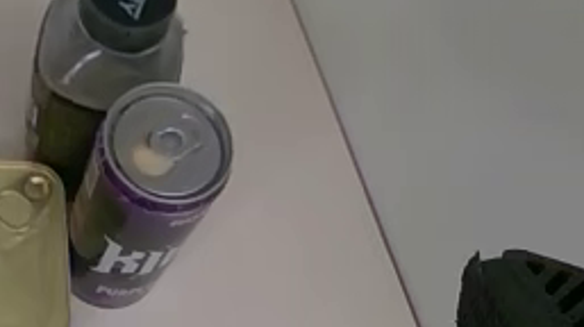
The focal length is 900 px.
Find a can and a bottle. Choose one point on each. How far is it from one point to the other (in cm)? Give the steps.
Can: at (160, 164), depth ≈ 36.2 cm
Bottle: at (110, 39), depth ≈ 37.3 cm
Gap in the image plane ≈ 5.7 cm
Depth gap = 37.3 - 36.2 = 1.1 cm
Straight-line distance = √(gap in the image plane² + depth gap²) = √(5.7² + 1.1²) = 5.8 cm
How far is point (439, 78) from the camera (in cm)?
48.2
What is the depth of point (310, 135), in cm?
56.7
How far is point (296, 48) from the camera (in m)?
0.59
